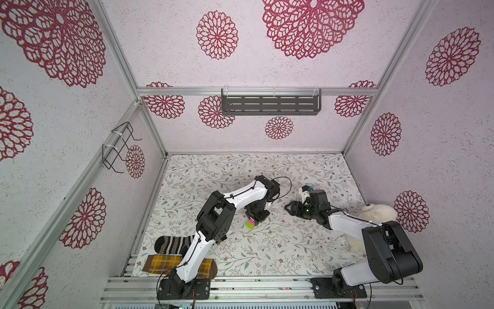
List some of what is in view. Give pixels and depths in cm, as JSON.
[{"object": "aluminium front rail", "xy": [139, 290], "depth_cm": 76.7}]
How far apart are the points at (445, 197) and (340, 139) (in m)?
0.625
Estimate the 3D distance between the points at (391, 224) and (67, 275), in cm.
96.2
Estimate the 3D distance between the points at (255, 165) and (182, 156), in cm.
47.5
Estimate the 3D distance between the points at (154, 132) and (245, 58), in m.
0.659
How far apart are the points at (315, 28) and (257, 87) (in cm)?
32.5
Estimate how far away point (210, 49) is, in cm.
82.2
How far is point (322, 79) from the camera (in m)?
0.922
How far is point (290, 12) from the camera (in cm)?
72.4
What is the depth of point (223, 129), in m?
1.153
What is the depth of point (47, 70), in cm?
54.0
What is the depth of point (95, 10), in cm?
69.6
